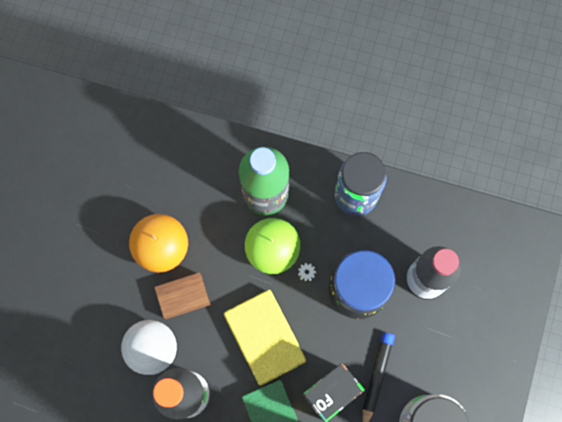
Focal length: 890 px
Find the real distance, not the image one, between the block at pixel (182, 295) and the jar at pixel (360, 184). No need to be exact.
29 centimeters
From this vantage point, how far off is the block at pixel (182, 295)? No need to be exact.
121 centimeters
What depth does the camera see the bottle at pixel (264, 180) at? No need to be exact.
112 centimeters
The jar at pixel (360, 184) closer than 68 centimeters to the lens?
no
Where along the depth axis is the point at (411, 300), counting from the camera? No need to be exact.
123 centimeters
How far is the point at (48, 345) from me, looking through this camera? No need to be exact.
122 centimeters
